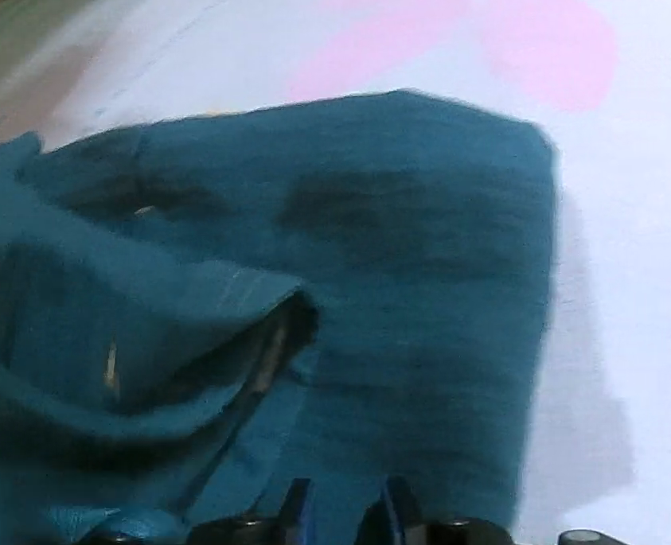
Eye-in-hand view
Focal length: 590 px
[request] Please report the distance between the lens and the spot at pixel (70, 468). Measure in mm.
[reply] 142 millimetres or so.
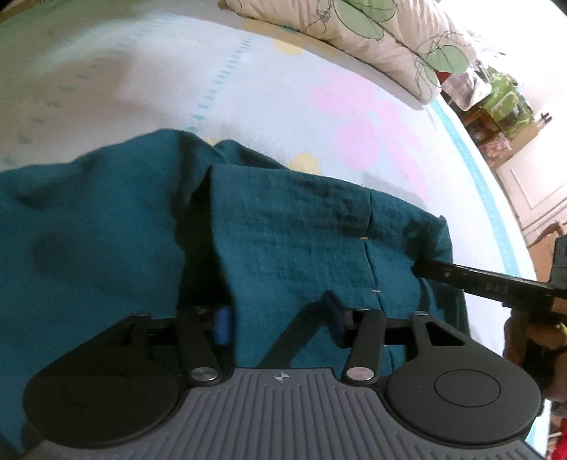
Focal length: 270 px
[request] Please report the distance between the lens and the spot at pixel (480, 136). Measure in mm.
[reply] 1297 millimetres or so.
